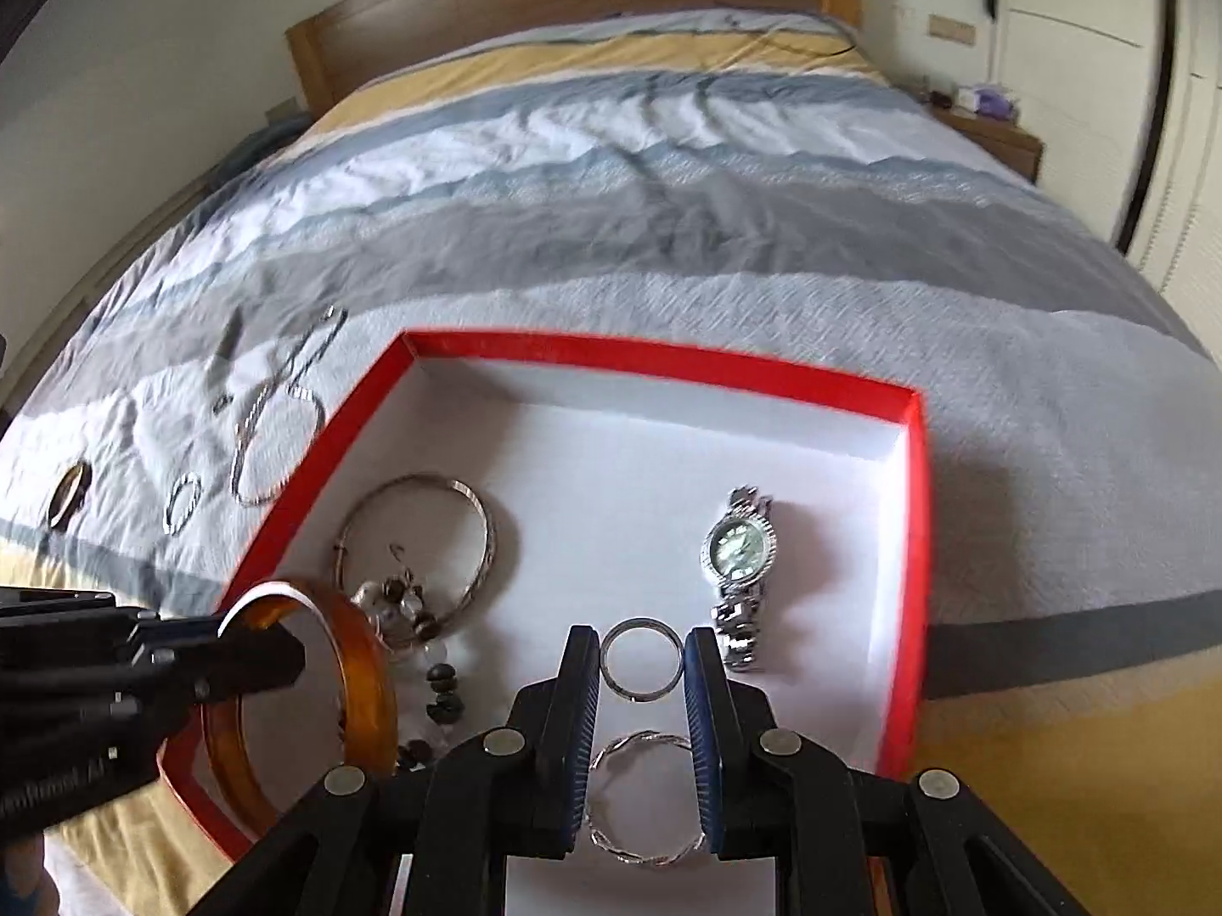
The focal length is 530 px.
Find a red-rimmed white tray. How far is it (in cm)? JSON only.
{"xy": [603, 452], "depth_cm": 19.3}
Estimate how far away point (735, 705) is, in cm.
8.7
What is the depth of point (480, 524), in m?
0.183
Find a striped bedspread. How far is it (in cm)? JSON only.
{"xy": [716, 177], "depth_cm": 33.3}
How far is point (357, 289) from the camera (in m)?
0.306
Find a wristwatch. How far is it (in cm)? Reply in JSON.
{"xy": [740, 544], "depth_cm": 15.9}
